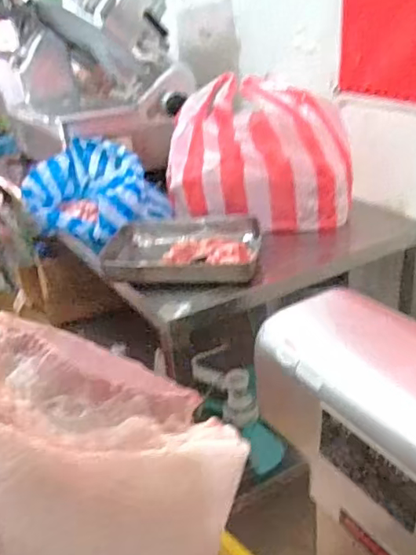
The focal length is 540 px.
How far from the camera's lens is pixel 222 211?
1.20 metres

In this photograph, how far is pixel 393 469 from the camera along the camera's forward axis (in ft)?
1.47

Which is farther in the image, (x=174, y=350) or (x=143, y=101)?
(x=143, y=101)

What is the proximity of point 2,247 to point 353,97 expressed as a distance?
6.556 ft

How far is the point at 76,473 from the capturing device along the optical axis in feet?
0.97

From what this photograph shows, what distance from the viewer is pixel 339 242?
125.1cm

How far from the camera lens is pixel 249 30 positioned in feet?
5.50

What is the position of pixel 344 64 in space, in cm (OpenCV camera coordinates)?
(32.8, -50.9, 129.5)

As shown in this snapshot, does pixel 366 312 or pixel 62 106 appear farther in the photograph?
pixel 62 106

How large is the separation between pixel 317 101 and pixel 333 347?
27.33 inches

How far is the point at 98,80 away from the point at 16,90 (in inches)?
10.76

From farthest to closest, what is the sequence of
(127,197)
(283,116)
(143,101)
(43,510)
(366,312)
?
1. (143,101)
2. (127,197)
3. (283,116)
4. (366,312)
5. (43,510)

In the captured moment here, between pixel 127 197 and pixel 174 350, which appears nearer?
pixel 174 350

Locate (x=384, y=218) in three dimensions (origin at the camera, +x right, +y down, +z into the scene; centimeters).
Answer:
(41.6, -13.7, 124.3)

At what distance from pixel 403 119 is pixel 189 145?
47.5 cm

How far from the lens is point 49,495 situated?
30.7 centimetres

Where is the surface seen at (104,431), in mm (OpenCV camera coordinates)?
(-57, 87, 304)

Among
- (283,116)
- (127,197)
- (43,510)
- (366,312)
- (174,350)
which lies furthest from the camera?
(127,197)

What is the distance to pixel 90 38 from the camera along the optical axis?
5.102 feet

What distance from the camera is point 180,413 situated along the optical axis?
1.042 ft

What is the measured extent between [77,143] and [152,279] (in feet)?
2.20

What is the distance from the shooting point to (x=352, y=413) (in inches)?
19.16

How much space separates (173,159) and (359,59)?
0.50m
